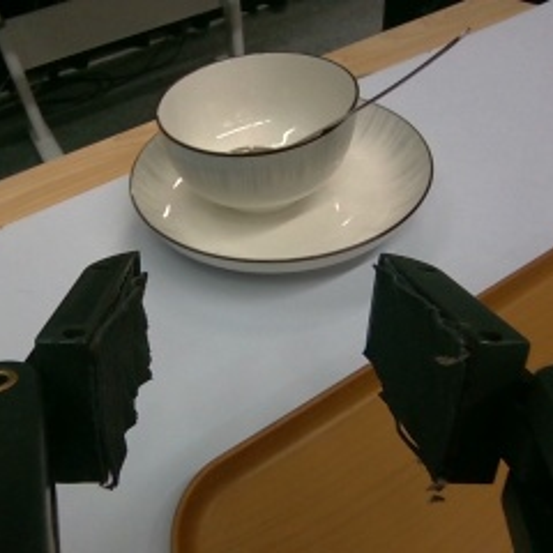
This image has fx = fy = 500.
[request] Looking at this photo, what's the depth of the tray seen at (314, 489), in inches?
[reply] 7.8 inches
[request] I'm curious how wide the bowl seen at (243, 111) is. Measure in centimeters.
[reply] 10.6 centimeters
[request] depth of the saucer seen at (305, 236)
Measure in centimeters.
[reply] 29.7 centimeters
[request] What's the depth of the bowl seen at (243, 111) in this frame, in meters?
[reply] 0.330 meters
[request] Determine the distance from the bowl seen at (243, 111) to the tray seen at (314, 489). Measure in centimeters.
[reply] 23.5 centimeters
